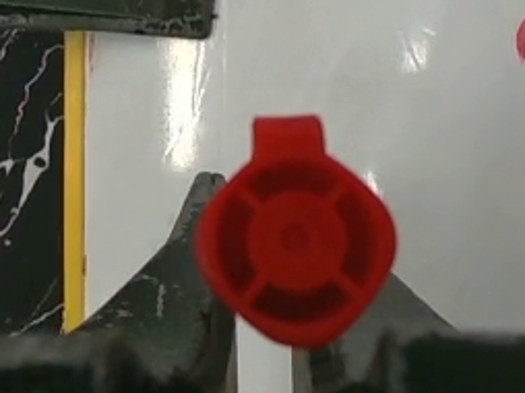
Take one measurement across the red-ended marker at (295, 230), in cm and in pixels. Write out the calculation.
Physical size ≈ 1.4 cm
Edges: (225, 301), (352, 174)
Apparent size = √((352 − 225)² + (301 − 174)²) = 180 px
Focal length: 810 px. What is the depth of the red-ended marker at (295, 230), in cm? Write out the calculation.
Distance from the camera = focal length × physical size / apparent size = 810 × 1.4 / 180 = 6.3 cm
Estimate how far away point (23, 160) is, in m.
0.361
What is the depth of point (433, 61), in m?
0.194
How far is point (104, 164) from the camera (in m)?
0.223
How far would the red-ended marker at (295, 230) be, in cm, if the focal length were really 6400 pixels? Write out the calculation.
Distance from the camera = focal length × physical size / apparent size = 6400 × 1.4 / 180 = 49.8 cm
